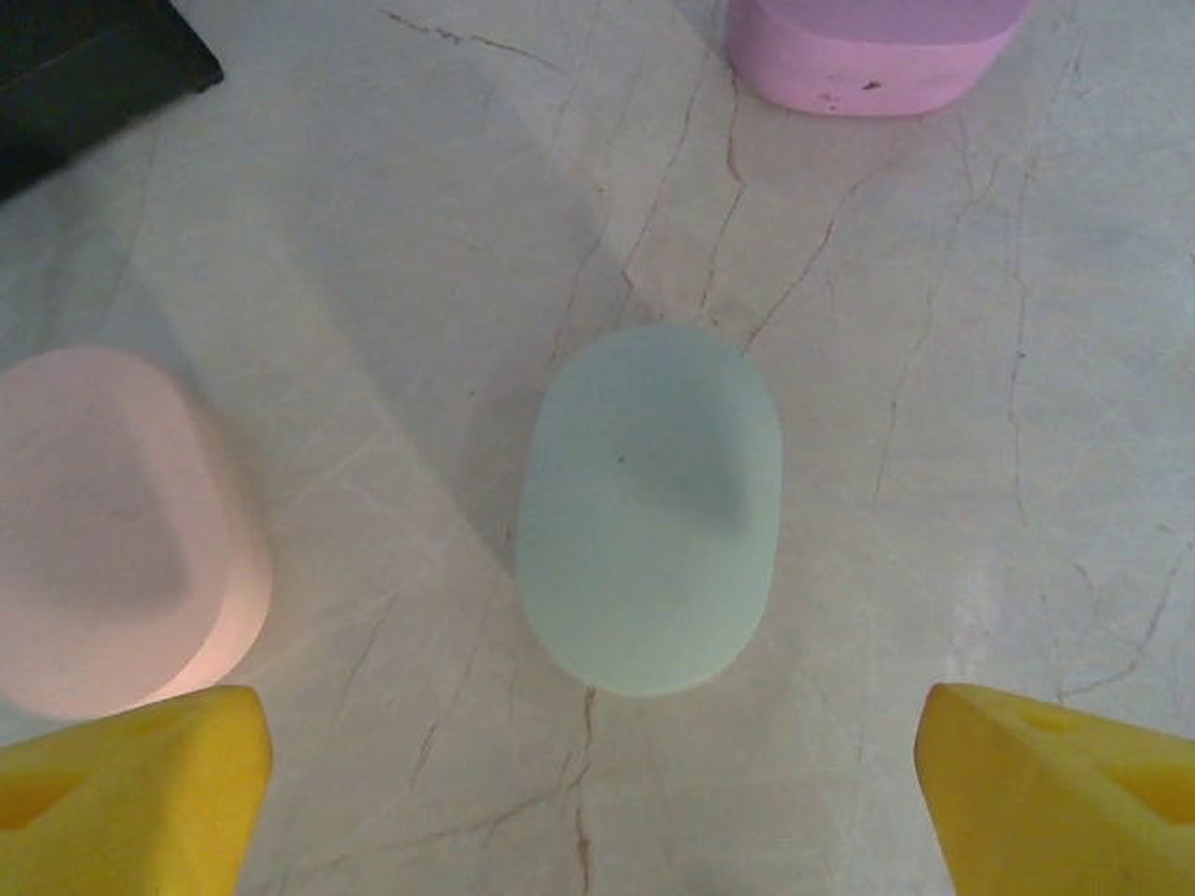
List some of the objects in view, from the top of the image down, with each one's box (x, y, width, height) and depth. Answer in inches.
1. pink soap bar: [726, 0, 307, 116]; 5.7 in
2. black box: [0, 0, 222, 200]; 5.5 in
3. light green soap bar: [515, 325, 267, 371]; 4.4 in
4. pink soap bar: [0, 347, 271, 372]; 4.3 in

